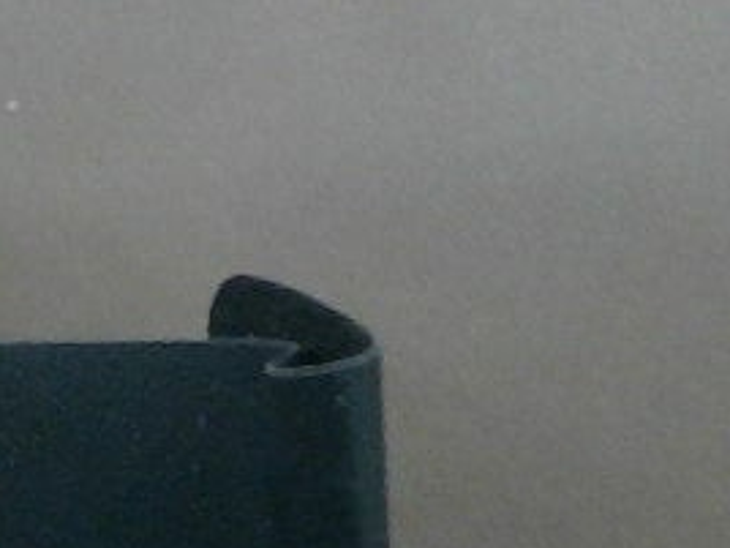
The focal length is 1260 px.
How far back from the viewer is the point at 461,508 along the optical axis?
0.20 meters

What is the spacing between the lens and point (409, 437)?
19.7cm

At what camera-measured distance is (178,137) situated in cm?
20.1

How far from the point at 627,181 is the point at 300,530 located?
0.09 metres

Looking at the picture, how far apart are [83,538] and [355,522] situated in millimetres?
44

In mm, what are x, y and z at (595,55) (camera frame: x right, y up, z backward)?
(36, 34, -198)

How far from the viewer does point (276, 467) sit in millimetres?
128

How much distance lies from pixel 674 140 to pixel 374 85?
0.153 feet

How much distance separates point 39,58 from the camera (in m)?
0.20

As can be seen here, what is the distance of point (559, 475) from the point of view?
7.70 inches

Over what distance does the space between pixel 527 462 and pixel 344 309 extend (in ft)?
0.12

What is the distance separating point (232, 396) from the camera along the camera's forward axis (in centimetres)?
12.4

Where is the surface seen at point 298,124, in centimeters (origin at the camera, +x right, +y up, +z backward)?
(-1.1, 2.4, -20.0)

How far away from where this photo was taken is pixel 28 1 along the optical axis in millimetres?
206

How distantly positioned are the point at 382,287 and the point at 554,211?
0.095 feet

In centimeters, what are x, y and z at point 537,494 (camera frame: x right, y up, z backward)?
(2.6, -3.3, -19.6)

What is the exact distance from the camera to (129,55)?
0.667ft
